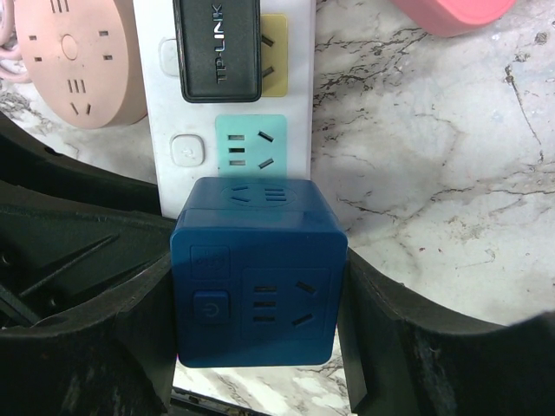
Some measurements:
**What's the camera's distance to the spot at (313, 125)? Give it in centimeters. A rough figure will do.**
19 cm

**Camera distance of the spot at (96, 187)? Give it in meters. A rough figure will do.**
0.19 m

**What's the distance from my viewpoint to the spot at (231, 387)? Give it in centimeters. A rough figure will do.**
31 cm

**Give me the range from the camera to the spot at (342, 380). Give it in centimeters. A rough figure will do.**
24 cm

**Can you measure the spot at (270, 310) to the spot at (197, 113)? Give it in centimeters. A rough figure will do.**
10 cm

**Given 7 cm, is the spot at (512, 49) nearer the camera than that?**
no

